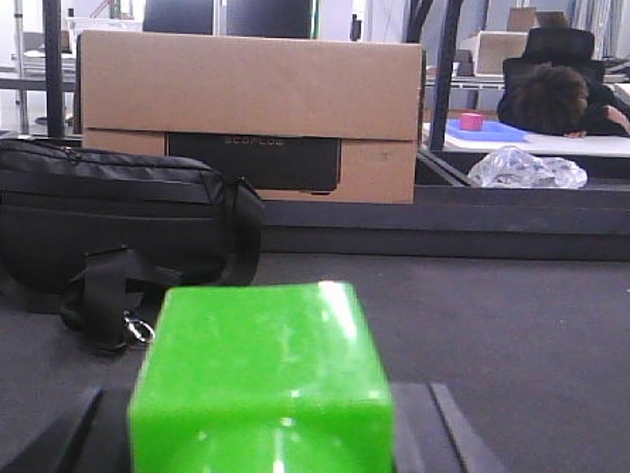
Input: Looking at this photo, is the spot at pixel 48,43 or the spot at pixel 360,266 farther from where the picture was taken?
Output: the spot at pixel 48,43
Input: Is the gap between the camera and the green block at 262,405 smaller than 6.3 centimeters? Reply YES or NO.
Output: NO
